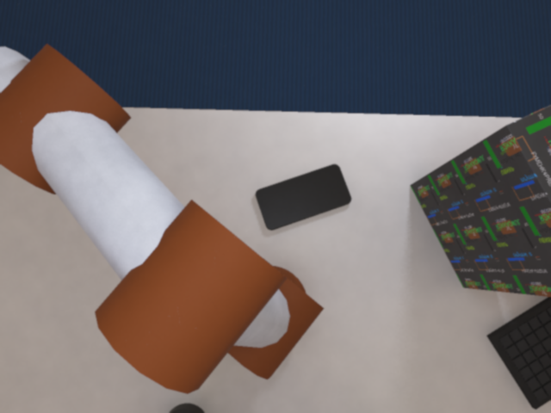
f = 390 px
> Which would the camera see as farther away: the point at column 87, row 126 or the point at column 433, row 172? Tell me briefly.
My answer is the point at column 433, row 172.
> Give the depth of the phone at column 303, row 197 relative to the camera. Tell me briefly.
That's 0.688 m.
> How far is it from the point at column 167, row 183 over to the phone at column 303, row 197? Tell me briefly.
Roughly 0.243 m.
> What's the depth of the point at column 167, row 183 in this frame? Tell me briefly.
That's 0.701 m.
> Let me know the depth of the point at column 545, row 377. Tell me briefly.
Looks like 0.632 m.
